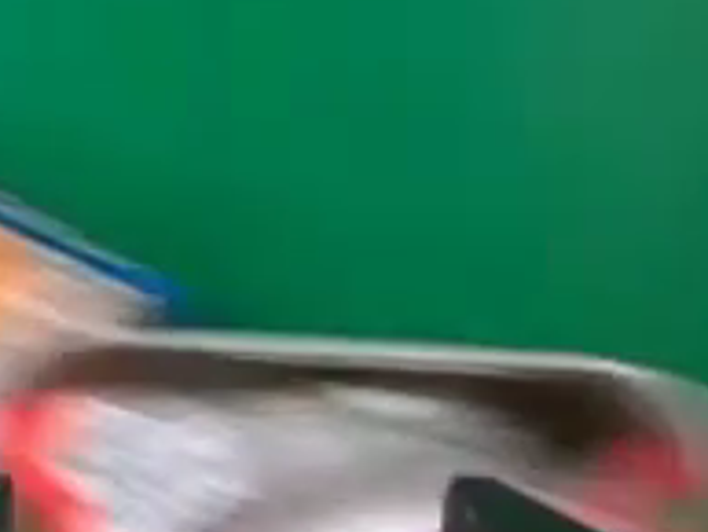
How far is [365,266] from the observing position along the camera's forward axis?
0.987 ft

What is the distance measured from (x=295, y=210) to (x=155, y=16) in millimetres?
64

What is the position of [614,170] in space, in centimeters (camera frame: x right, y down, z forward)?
(5.9, -2.2, 29.5)

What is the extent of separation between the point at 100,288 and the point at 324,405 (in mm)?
80

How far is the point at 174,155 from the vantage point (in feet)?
1.02

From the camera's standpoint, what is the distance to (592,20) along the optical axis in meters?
0.30

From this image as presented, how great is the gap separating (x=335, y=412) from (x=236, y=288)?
0.09 m

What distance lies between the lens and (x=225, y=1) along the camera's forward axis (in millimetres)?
311

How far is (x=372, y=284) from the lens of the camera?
300 millimetres

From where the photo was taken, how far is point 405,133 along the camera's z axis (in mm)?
302

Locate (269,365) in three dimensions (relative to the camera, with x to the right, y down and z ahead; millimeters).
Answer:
(-17, 19, 225)

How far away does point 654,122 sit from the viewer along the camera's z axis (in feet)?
0.97

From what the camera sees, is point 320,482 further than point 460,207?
No

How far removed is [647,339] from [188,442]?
0.395 feet

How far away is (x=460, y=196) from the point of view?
0.30 metres

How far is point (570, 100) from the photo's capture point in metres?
0.30

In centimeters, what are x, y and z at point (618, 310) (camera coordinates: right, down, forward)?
(5.9, 1.1, 29.2)

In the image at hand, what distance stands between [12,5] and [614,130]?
0.523 feet

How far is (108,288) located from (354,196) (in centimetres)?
6.6
